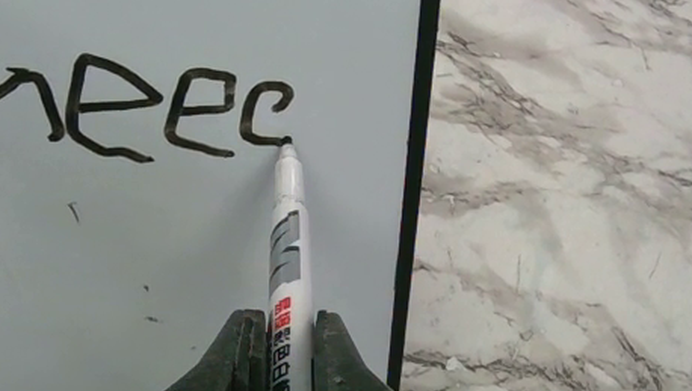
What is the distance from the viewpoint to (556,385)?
0.33m

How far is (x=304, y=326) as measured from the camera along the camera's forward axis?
0.14 meters

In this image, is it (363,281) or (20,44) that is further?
(363,281)

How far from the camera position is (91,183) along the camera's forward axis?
186mm

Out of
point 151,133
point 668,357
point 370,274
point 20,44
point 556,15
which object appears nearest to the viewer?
point 20,44

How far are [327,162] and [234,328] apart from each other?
8.6 cm

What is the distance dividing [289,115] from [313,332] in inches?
3.10

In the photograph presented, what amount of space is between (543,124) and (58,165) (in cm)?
29.4

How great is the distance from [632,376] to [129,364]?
10.08 inches

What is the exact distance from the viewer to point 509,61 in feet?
1.35

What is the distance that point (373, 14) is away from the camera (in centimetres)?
18.2

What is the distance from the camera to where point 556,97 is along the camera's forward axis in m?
0.41

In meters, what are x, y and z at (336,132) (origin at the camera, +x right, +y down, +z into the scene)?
(-0.003, -0.019, 0.198)

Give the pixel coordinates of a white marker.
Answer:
[286,284]

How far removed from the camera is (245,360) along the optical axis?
0.11m

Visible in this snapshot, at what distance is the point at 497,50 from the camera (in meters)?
0.41

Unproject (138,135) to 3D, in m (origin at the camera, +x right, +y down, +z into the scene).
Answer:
(-0.059, -0.017, 0.183)

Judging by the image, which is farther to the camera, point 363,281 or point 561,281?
point 561,281
